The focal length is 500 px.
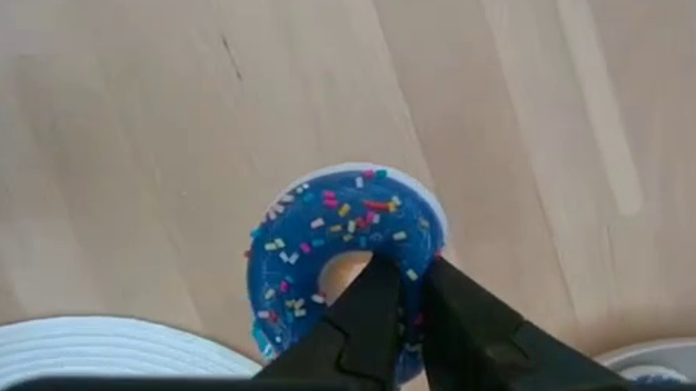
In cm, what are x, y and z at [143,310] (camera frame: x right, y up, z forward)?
(-11.0, -6.2, 26.8)

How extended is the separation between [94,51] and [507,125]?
0.687 feet

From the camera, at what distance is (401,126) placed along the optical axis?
9.60 inches

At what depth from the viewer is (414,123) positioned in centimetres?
24.3

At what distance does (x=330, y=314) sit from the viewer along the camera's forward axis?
0.076m

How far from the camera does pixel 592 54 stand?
233mm

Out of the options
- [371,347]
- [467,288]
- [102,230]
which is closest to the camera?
[371,347]

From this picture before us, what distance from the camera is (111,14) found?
0.252 m

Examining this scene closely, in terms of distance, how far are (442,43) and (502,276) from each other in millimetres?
118

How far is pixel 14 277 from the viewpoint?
0.898 ft

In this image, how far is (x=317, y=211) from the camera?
0.337 ft

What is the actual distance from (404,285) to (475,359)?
0.105 feet

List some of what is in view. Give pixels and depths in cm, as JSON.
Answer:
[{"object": "small blue donut", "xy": [304, 245], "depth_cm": 10.4}]

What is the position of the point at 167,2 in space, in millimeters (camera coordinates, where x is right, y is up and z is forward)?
(-89, 95, 248)

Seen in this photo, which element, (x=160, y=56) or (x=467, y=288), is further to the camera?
(x=160, y=56)

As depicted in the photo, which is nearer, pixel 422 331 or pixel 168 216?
pixel 422 331

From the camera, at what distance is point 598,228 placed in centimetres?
24.1

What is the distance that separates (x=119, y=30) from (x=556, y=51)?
0.214 metres
